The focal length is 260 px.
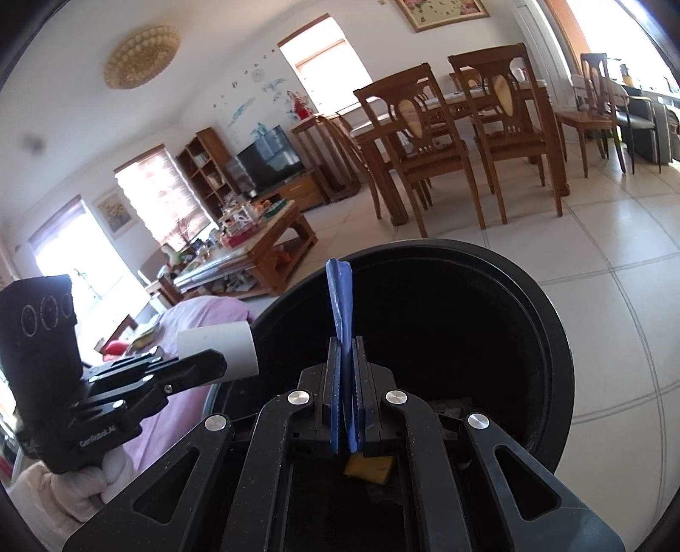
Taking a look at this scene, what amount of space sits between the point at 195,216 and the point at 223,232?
2.181 metres

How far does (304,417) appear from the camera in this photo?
7.6 cm

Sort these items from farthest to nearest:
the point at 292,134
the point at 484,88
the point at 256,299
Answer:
1. the point at 292,134
2. the point at 256,299
3. the point at 484,88

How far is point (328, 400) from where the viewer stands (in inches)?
3.28

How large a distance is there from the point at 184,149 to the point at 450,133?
4334 millimetres

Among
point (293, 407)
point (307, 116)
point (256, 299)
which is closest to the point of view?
point (293, 407)

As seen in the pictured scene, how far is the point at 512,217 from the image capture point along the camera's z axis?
4.536ft

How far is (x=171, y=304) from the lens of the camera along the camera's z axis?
284.8 cm

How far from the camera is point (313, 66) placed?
2568 mm

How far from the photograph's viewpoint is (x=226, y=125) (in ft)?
11.109

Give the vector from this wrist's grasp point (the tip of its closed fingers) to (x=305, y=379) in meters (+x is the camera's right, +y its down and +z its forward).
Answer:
(-0.014, -0.001, -0.034)

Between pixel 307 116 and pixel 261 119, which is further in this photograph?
pixel 261 119

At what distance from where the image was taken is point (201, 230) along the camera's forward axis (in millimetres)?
3983

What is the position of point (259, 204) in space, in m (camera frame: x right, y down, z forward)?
(-0.754, -0.759, 2.281)

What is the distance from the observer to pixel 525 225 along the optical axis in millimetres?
1270

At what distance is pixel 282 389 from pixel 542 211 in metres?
1.787

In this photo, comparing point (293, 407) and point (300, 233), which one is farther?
point (300, 233)

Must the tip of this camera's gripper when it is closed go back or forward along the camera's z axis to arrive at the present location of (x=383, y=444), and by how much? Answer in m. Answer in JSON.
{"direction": "back", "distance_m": 0.063}

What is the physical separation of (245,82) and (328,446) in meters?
4.359

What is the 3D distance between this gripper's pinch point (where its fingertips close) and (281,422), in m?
0.064

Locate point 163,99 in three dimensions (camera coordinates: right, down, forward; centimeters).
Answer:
(-268.9, -283.9, 253.7)

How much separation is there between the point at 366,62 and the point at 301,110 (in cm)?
106.3

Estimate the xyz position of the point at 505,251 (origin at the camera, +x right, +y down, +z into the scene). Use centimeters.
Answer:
(89.3, -18.6, 122.0)

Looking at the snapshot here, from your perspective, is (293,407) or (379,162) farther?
(379,162)

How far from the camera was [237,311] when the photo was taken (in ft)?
1.192

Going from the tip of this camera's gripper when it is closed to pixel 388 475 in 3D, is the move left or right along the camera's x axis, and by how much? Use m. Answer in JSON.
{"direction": "right", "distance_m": 0.069}

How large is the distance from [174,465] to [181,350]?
0.133 m
